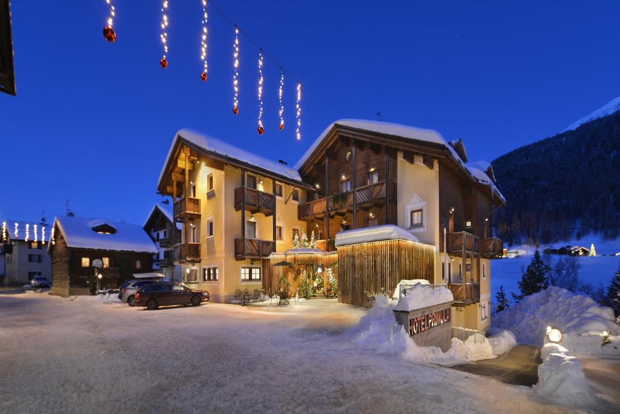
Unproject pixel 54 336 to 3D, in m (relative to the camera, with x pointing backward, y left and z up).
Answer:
(-10.77, 8.29, -4.21)

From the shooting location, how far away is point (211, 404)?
5586mm

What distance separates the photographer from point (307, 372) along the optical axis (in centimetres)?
717

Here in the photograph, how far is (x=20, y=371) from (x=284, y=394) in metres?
5.95

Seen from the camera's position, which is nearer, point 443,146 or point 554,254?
point 443,146

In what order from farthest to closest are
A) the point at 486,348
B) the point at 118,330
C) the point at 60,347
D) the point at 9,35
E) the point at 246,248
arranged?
the point at 246,248
the point at 486,348
the point at 118,330
the point at 60,347
the point at 9,35

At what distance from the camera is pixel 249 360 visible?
26.2ft

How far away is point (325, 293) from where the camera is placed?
75.4 feet

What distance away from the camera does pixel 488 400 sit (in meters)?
5.67

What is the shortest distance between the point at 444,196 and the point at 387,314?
11.9 metres

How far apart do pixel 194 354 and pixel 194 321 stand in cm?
555

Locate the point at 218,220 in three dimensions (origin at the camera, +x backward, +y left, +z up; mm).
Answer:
(-23109, 6349, -970)

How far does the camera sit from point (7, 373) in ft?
23.0

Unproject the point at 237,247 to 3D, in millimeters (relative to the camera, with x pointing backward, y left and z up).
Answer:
(-22234, 4891, -2719)

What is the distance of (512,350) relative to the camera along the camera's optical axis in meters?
20.6

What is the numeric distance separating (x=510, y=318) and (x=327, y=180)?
21.9m

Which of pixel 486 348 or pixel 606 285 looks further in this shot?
pixel 606 285

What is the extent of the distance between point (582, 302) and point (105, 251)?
143 feet

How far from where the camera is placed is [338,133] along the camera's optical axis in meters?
24.0

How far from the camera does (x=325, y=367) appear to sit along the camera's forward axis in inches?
296

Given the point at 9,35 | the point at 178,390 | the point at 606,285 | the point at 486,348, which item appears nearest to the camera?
the point at 178,390

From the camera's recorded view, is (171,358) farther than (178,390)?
Yes

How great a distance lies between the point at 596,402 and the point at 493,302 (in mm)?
52078
